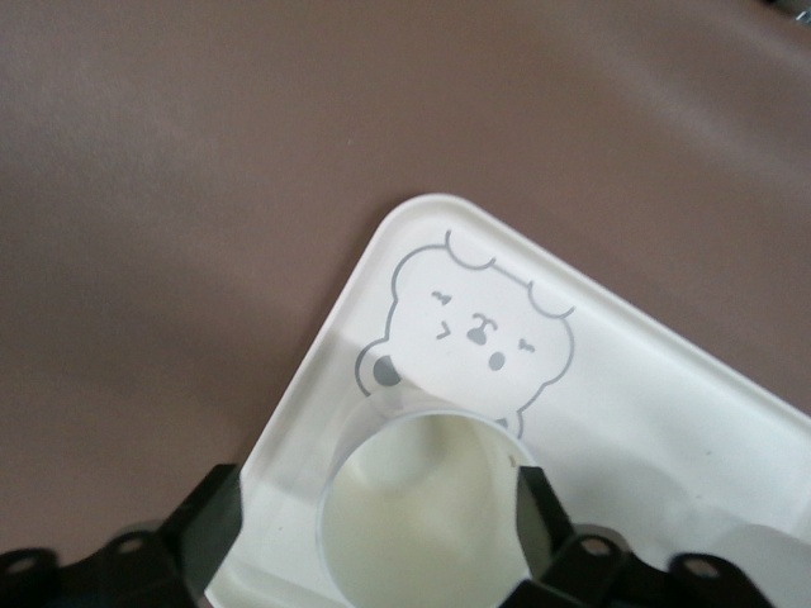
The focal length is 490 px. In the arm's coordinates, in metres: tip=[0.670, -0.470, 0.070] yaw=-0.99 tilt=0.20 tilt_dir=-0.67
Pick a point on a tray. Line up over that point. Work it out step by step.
Tray: at (660, 446)
Where the gripper would land: (360, 437)
Offset right in the image ≈ 0.163 m
Offset up in the image ≈ -0.019 m
Image right, in the arm's axes = (cos(yaw), sin(yaw)) = (cos(-0.99), sin(-0.99)) = (0.549, -0.836)
Image up, in the arm's axes = (-sin(yaw), cos(yaw)) = (0.836, 0.549)
Move = offset right × image right + offset up × image up = 0.163 × (0.549, -0.836) + (-0.019) × (0.836, 0.549) = (0.074, -0.147) m
New position = tip + move = (0.670, -0.470) + (0.074, -0.147) = (0.744, -0.617) m
Distance to move = √(0.074² + (-0.147)²) = 0.165 m
Already lined up (within 0.02 m)? 0.165 ≥ 0.02, so no
